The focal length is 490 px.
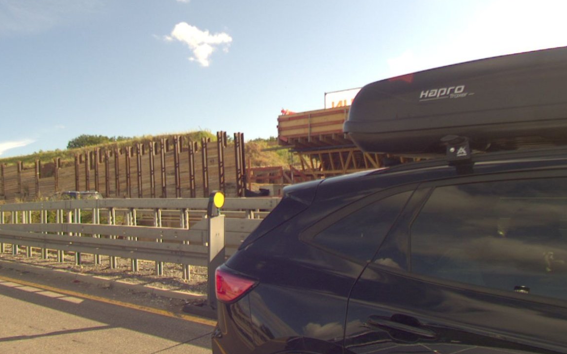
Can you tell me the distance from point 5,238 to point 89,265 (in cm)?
274

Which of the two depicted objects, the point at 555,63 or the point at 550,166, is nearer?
the point at 550,166

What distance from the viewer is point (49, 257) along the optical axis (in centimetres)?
1054

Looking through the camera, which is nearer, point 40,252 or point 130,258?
point 130,258

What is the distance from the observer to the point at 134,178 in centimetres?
3218

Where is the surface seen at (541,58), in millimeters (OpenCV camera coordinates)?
(1023, -465, 2169)

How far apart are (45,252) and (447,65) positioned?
407 inches

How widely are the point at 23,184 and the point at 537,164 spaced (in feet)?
147

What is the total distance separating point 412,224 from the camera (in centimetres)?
220

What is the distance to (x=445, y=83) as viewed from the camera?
227cm

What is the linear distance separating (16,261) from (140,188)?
22.2 metres

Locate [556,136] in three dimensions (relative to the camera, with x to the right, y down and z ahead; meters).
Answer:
(0.95, -0.14, 1.91)

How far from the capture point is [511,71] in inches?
85.9

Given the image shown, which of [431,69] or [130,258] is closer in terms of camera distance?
[431,69]

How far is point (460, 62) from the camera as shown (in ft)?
7.33

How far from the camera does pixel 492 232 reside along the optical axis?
261 cm

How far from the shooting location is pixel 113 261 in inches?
345

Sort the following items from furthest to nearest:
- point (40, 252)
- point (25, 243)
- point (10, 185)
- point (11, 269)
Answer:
point (10, 185) → point (40, 252) → point (25, 243) → point (11, 269)

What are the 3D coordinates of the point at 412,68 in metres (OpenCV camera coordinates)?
(0.58, -0.49, 2.39)

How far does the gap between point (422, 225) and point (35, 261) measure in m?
9.71

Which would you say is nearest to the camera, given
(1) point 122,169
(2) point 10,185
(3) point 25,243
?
(3) point 25,243

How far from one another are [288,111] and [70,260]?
60.4 ft

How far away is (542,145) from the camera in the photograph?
1945 mm
